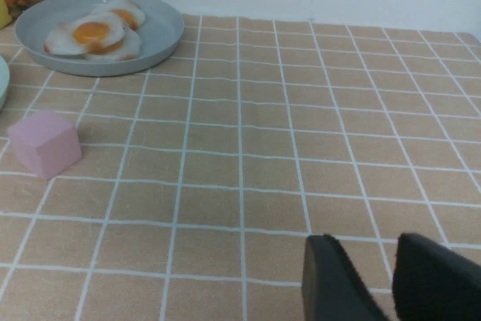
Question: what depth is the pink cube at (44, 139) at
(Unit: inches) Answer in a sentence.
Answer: The estimated depth of the pink cube at (44, 139) from the camera is 11 inches.

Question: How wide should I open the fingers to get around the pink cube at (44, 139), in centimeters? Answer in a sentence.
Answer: The width across the pink cube at (44, 139) works out to 5 centimeters.

